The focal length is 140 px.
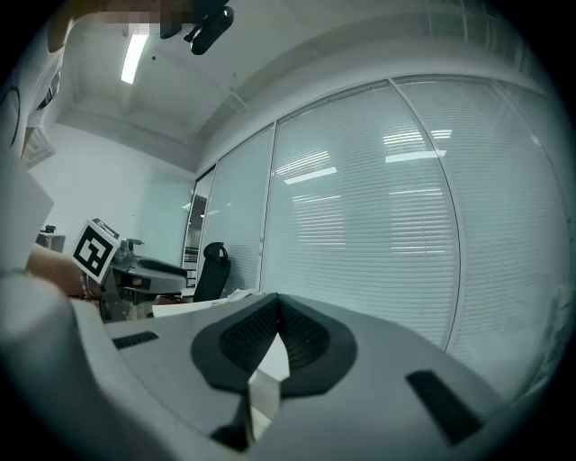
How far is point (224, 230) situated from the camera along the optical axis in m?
1.287

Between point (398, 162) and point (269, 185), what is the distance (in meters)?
0.871

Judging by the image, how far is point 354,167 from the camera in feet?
2.256

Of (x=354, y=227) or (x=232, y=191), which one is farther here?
(x=232, y=191)

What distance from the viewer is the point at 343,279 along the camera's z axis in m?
0.611

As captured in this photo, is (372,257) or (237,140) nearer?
(372,257)

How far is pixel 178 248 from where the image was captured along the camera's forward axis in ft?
6.640

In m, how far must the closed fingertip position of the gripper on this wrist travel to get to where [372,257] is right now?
0.611

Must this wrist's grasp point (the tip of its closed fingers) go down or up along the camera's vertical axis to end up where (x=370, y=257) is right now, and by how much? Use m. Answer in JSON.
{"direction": "down", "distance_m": 0.076}

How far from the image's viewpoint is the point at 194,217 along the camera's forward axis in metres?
2.465

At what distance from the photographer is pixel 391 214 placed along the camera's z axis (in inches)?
21.40

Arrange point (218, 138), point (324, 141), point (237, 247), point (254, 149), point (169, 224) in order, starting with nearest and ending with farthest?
1. point (324, 141)
2. point (237, 247)
3. point (254, 149)
4. point (169, 224)
5. point (218, 138)

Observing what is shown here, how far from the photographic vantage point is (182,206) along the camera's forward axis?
2.120 m

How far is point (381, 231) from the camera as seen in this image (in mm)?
557

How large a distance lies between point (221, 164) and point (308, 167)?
1440mm

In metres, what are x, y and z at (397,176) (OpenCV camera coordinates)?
(0.561, -0.268, 0.547)

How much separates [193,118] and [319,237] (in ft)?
10.482

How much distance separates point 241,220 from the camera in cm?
116.1

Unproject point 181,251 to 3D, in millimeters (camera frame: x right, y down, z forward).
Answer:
(-1864, 401, 2057)

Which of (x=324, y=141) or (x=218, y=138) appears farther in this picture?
(x=218, y=138)

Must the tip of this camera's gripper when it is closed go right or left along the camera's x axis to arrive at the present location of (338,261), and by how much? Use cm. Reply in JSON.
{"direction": "right", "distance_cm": 27.0}

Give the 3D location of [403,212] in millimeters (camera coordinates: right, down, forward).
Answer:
(543, -79, 511)

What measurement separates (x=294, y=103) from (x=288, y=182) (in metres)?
1.008

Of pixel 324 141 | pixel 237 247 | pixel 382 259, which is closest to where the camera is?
pixel 382 259

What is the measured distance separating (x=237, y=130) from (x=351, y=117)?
1.701 meters

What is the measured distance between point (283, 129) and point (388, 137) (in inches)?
35.79

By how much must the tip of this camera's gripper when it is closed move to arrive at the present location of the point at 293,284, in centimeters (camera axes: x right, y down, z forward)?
(5.2, 26.5, 64.8)
